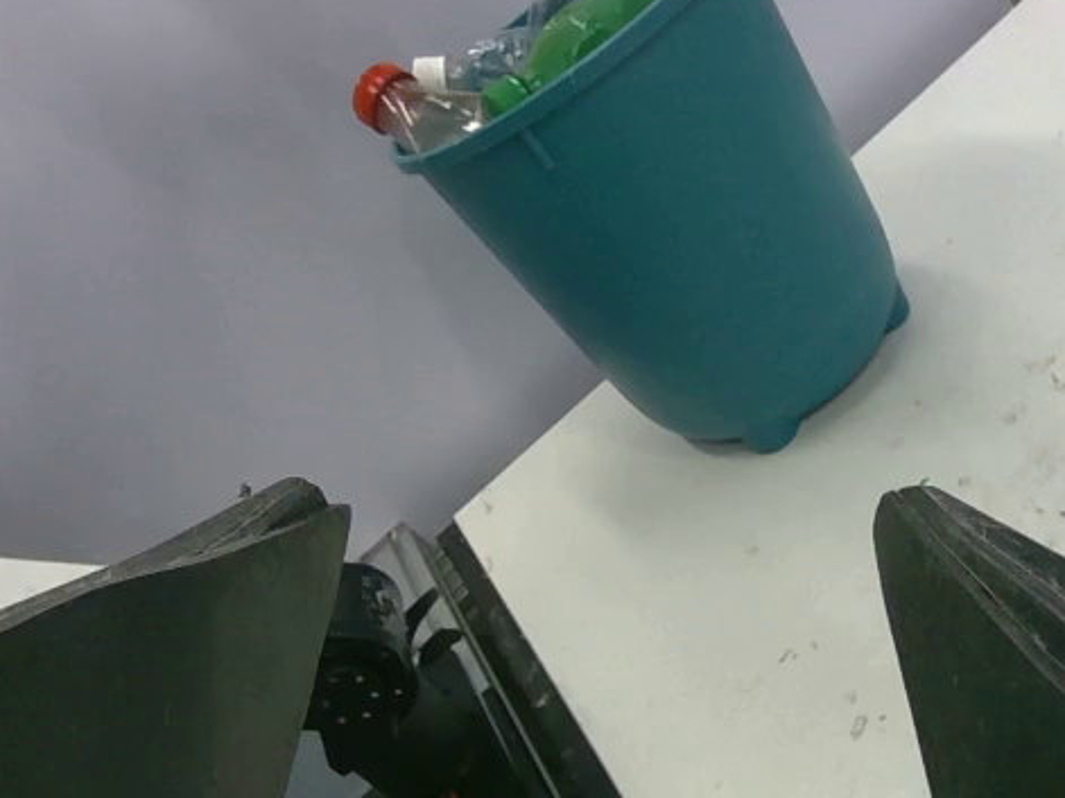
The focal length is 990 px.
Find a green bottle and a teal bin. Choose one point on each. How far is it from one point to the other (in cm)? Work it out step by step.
Green bottle: at (582, 25), depth ~ 48.9 cm
Teal bin: at (656, 188), depth ~ 50.7 cm
Difference across the image ~ 8.7 cm
Depth difference = 50.7 - 48.9 = 1.8 cm
Distance = sqrt(difference across the image**2 + depth difference**2) = sqrt(8.7**2 + 1.8**2) = 8.9 cm
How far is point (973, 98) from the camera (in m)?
0.812
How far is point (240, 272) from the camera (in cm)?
72.0
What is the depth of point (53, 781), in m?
0.075
